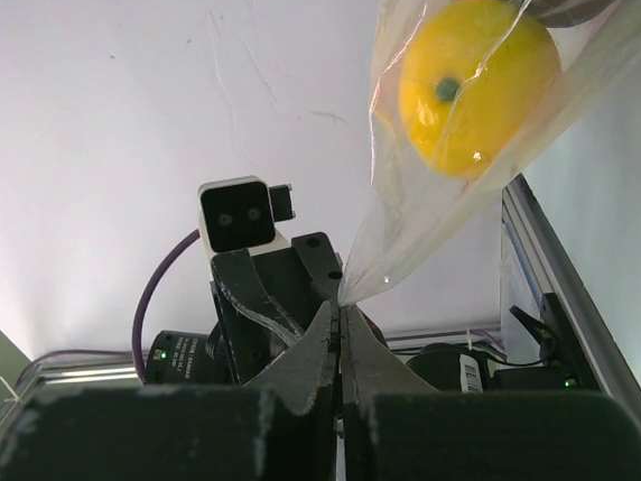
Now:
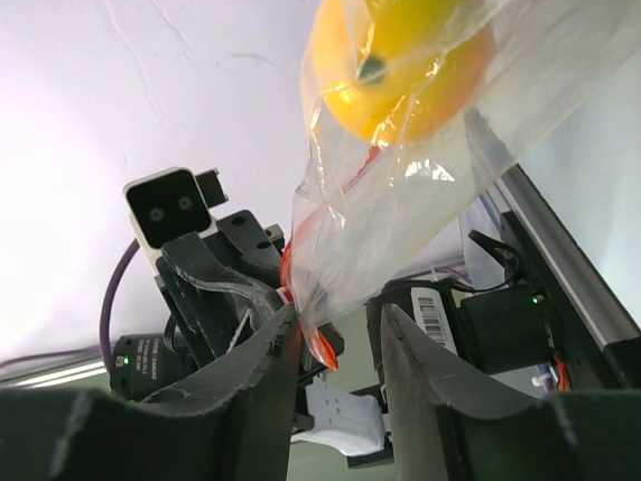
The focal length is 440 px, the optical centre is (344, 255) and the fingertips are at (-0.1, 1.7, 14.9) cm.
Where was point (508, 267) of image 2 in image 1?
[544, 346]
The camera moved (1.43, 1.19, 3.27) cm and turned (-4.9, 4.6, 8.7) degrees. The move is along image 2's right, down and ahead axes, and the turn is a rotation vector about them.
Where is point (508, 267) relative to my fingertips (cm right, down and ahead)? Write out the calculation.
Match in image 1: (544, 346)
Lens distortion: small, but the parallax is too slight for a reliable depth
Estimated depth ≈ 36.8 cm
Right of the camera = (x − centre x) × depth / focal length = (508 − 344) × 36.8 / 440 = 13.7 cm
Down from the camera = (y − centre y) × depth / focal length = (267 − 255) × 36.8 / 440 = 1.0 cm
Offset = (right, down, depth) − fingertips = (13.7, 1.0, 36.8) − (-0.1, 1.7, 14.9) = (13.8, -0.7, 21.9) cm
Between the fingers? no
